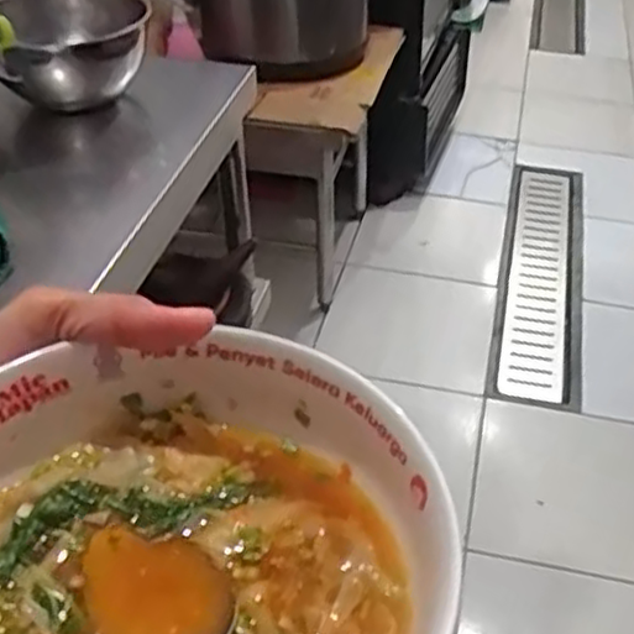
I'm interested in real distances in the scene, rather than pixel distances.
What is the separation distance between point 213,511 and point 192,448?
2.9cm

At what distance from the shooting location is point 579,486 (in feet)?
5.41

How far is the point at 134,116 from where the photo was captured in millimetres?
1036

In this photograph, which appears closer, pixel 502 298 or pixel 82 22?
pixel 82 22

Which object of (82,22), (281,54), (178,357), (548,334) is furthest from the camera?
(548,334)

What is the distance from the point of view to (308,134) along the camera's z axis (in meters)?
1.84

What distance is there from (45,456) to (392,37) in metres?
2.21

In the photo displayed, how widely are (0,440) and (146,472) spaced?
0.05m

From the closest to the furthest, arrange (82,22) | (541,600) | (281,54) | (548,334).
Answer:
(82,22)
(541,600)
(281,54)
(548,334)

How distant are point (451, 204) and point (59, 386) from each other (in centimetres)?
257.3

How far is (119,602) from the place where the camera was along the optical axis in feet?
0.83

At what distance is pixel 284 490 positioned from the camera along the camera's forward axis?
0.29 m

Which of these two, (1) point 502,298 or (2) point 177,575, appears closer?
(2) point 177,575

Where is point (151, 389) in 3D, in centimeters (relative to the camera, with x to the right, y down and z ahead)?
(-6.0, 2.7, 30.4)

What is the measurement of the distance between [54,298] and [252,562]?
111mm

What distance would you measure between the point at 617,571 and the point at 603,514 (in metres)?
0.13

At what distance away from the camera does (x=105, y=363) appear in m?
0.29

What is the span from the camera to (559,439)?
1.76 meters

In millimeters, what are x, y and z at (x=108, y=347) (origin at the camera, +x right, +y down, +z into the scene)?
(-72, 11, 290)

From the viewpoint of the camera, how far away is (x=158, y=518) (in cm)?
27.6

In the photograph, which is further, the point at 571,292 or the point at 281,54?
the point at 571,292

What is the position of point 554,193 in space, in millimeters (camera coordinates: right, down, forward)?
(752, -392, 2582)

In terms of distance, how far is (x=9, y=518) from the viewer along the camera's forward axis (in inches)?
10.89
